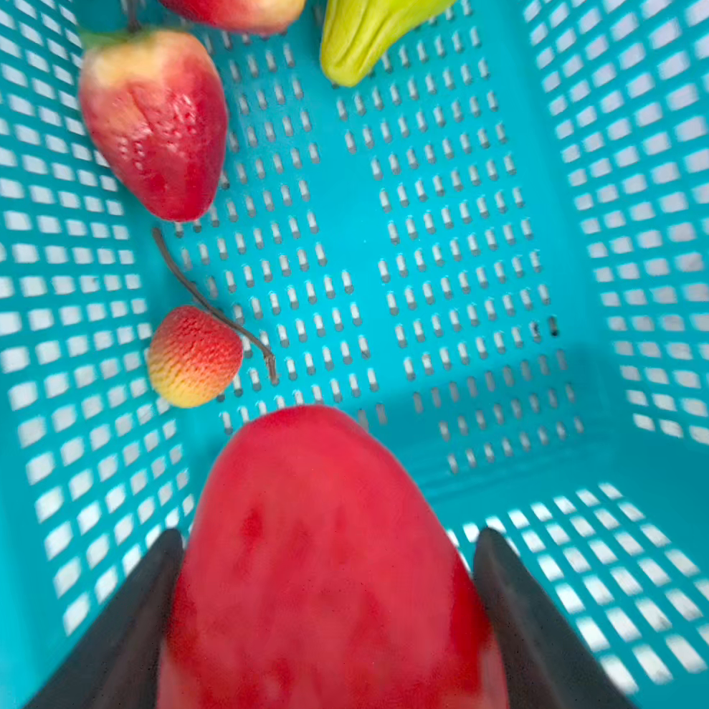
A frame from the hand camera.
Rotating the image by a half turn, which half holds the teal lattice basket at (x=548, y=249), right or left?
left
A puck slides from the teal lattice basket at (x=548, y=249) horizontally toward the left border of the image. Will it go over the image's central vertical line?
yes
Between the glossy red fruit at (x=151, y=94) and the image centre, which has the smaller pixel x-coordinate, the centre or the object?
the object
